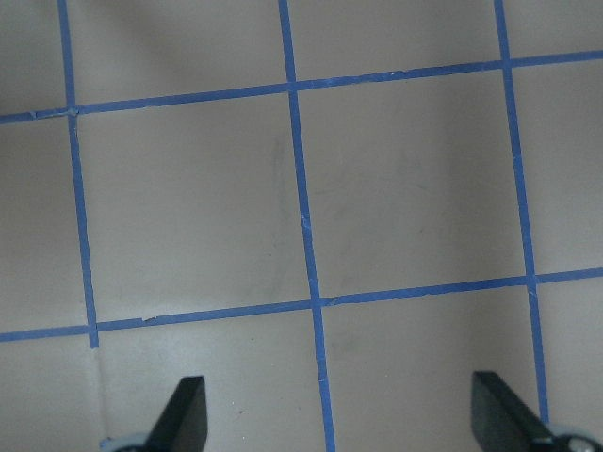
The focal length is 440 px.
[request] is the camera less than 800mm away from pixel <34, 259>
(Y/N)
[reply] Y
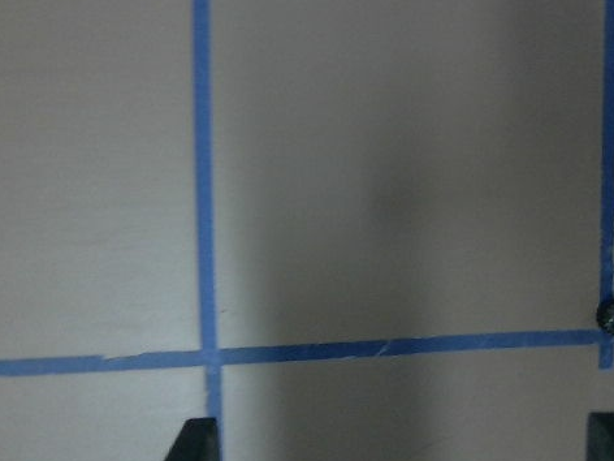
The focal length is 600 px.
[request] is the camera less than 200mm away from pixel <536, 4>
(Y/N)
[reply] N
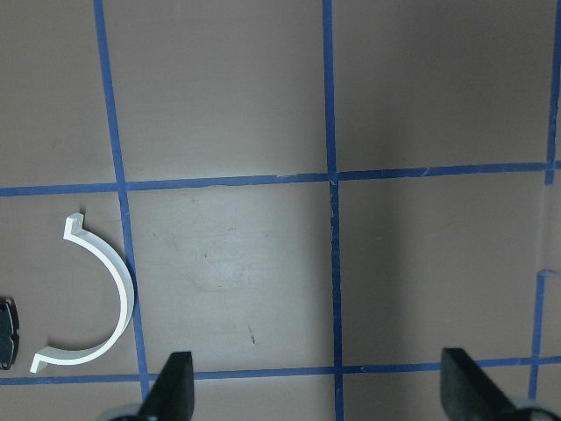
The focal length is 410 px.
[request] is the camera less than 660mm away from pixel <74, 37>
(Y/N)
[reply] Y
